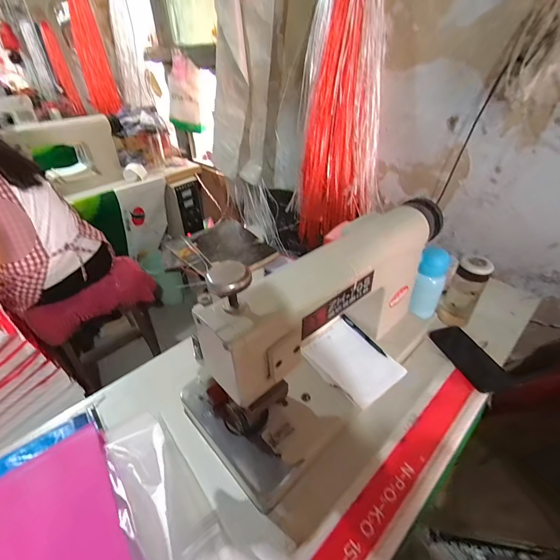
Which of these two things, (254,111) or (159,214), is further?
(159,214)

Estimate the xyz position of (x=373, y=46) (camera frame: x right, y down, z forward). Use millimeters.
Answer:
(267, -669, 900)

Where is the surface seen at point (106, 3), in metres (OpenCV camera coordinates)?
(-1.039, -1.659, 1.881)

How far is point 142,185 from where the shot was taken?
1.537m

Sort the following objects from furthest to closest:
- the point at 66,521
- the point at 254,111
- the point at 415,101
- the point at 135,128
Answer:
the point at 135,128 > the point at 254,111 > the point at 415,101 > the point at 66,521

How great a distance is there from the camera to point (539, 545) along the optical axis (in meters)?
0.746

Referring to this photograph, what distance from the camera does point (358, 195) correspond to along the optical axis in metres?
1.076

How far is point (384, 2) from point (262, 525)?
1234 millimetres

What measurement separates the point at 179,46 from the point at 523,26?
150.8cm

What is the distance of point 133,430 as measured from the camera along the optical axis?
0.568 m

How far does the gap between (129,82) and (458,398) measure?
2318mm

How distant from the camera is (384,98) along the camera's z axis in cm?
98.8

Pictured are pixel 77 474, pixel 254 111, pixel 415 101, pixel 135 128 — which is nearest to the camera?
pixel 77 474

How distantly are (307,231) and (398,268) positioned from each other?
0.630 metres

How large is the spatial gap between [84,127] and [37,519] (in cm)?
151.2

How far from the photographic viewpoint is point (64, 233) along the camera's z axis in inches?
40.51

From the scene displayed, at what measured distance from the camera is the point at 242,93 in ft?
4.317

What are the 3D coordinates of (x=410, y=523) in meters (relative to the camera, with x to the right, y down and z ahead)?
(0.194, 0.363, 0.466)

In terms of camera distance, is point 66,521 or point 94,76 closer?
point 66,521

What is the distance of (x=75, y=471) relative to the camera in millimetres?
500

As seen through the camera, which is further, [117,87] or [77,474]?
[117,87]

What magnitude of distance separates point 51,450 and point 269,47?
4.480 ft

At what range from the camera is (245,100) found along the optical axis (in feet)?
4.346
